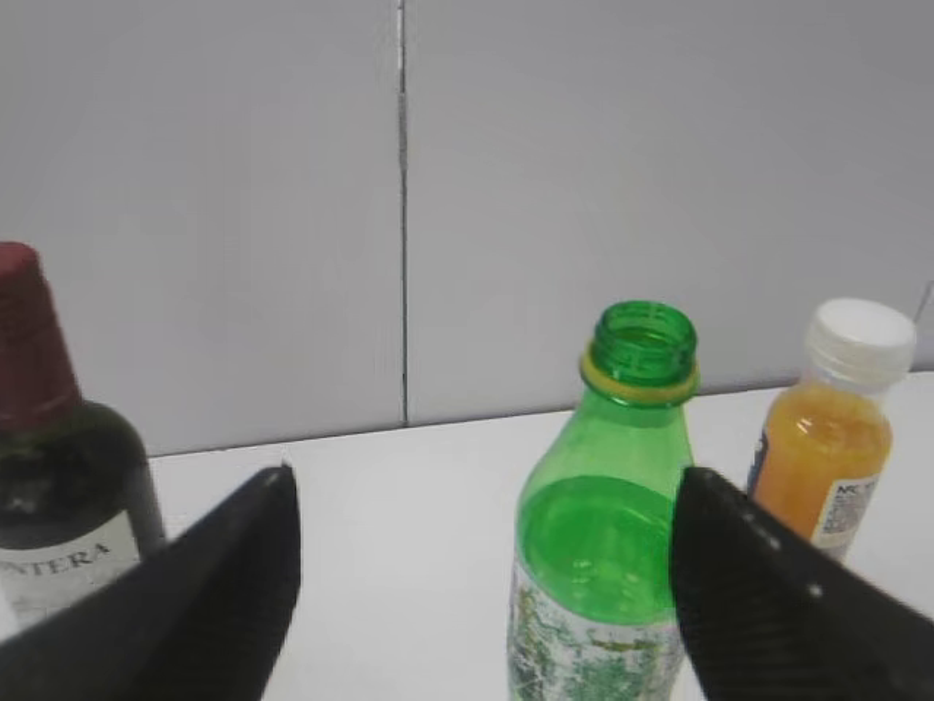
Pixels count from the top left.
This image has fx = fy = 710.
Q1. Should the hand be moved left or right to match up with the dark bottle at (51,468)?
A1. Pretty sure it's left.

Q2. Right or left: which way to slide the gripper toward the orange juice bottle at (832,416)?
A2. Looks like right.

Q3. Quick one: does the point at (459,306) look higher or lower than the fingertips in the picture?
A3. The point at (459,306) is higher in the picture.

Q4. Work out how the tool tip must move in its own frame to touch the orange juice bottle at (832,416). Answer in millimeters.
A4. The gripper should go 159 millimeters to the right, 78 millimeters down and 190 millimeters forward.

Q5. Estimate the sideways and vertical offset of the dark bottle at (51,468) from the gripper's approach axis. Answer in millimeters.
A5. To line the gripper up with the dark bottle at (51,468) in its own frame, it should move 158 millimeters to the left and 69 millimeters down.

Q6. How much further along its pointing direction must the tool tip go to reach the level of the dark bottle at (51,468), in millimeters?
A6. 131 millimeters ahead.

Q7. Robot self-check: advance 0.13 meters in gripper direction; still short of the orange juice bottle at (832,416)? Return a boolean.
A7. True

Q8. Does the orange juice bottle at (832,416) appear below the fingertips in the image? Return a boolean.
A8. False.

